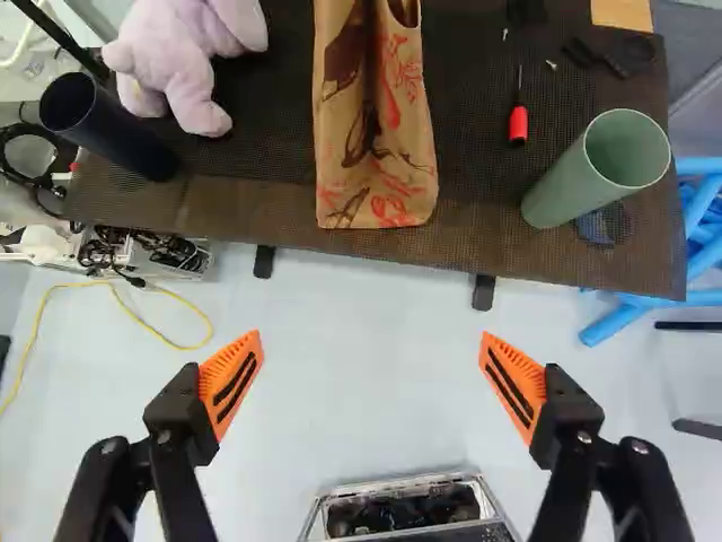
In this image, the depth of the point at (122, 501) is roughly 4in.
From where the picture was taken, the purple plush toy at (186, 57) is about 16in away.
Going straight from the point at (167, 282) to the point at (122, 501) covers 51in.
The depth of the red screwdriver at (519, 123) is 17in.
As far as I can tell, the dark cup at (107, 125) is 14in from the camera.
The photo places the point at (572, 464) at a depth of 4in.
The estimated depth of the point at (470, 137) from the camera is 18in.
